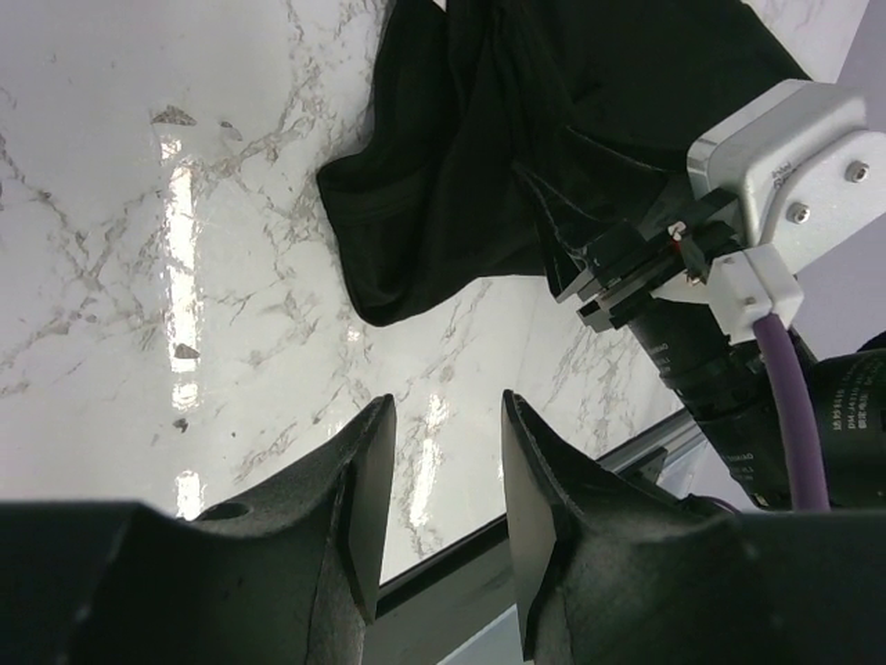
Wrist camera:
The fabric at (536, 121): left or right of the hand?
Hmm, right.
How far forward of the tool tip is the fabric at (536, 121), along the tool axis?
Around 20.0 centimeters to go.
